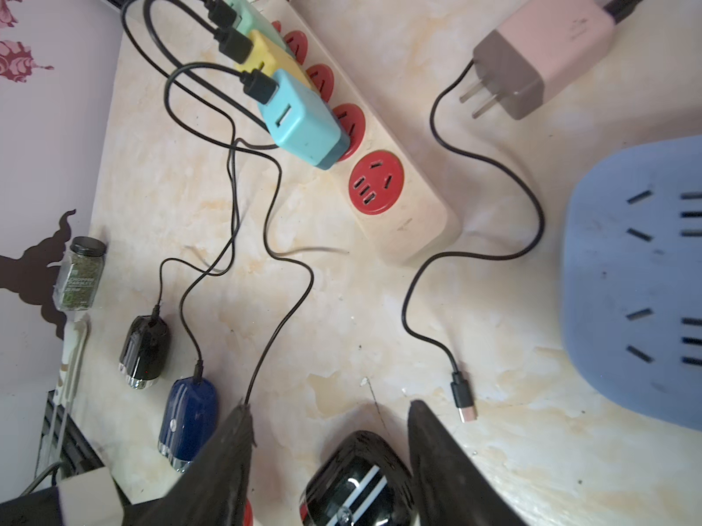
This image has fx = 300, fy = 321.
If I'm looking through this camera, how far away is the point at (485, 424) (centimeters)? A rough figure will do.
=> roughly 17 centimetres
Estimate the camera's range to the power strip at pixel (403, 228). [centimeters] A rough figure will do.
=> roughly 17 centimetres
How far from the camera would you say the point at (576, 489) is (centimeters)? A rough figure will do.
=> roughly 15 centimetres
